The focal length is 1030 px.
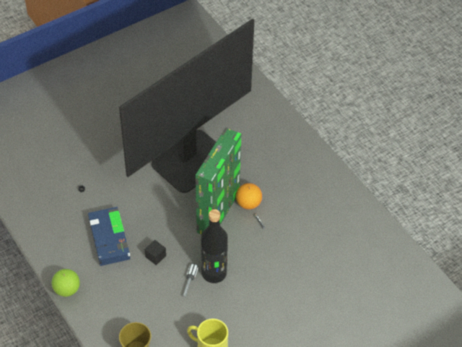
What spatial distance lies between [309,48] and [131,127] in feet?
6.004

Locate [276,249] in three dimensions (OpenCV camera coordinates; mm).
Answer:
(136, 228, 3122)

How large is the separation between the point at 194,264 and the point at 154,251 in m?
0.124

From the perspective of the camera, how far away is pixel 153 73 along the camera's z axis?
3.549m

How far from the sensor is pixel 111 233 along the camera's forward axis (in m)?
3.103

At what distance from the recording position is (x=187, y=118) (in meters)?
3.128

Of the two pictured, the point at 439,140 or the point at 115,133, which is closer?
the point at 115,133

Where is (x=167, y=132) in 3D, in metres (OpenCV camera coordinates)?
(-0.189, -0.122, 3.096)

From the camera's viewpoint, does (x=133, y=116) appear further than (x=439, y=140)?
No

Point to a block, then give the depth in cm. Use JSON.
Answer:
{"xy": [155, 252], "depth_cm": 305.4}

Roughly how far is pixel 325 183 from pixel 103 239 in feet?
2.378

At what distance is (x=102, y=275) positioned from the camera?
10.027 feet

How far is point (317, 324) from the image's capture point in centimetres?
296.7

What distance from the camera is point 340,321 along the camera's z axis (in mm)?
2975

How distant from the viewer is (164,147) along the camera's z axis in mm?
3135

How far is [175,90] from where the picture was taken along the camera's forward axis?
2.985 metres

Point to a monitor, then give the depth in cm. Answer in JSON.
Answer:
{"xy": [186, 109], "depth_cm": 309.1}

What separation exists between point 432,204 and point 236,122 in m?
1.070

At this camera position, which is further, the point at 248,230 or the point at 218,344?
the point at 248,230
